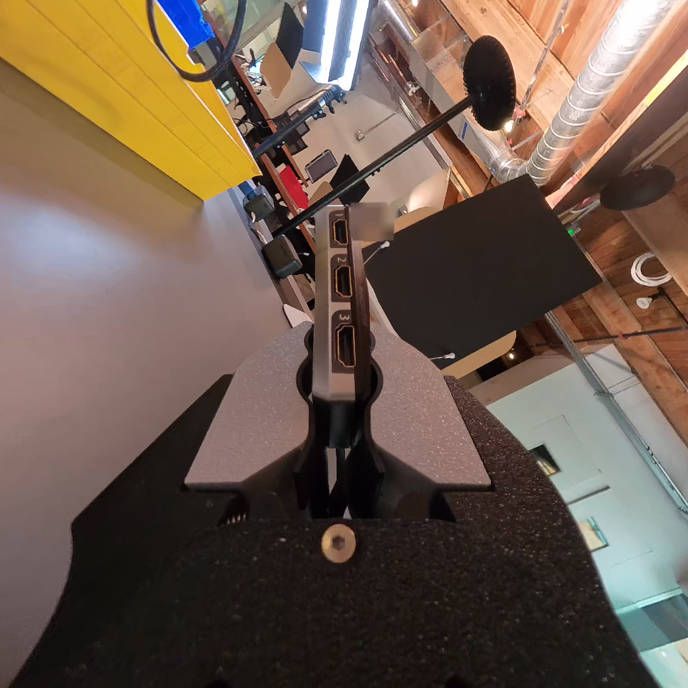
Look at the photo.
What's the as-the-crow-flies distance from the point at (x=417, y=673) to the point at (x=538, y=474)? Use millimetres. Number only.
47

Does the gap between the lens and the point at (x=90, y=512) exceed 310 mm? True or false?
false

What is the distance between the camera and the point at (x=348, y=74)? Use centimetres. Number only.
77.7

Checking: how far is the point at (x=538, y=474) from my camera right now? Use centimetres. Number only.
6.6

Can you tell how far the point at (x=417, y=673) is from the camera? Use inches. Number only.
1.5

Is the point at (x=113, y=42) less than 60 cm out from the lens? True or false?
true

